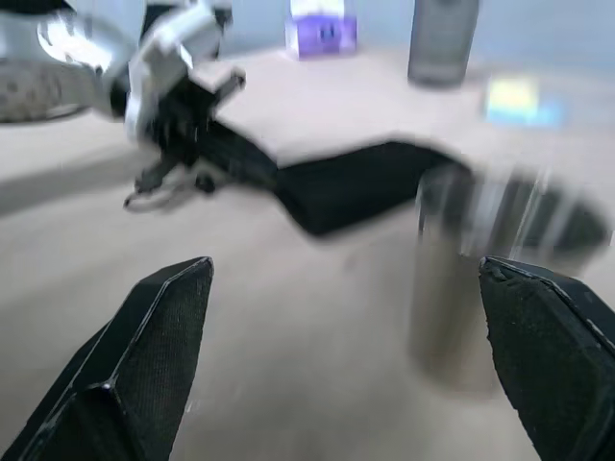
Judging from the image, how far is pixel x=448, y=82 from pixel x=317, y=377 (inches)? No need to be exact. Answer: Around 18 inches, point to point.
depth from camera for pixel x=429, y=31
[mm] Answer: It's 522 millimetres away.
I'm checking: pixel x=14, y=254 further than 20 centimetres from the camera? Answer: yes
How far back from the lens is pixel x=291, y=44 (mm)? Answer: Roughly 714 millimetres from the viewpoint.
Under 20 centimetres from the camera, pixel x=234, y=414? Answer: yes
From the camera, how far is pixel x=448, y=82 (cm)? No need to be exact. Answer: Approximately 50 centimetres.
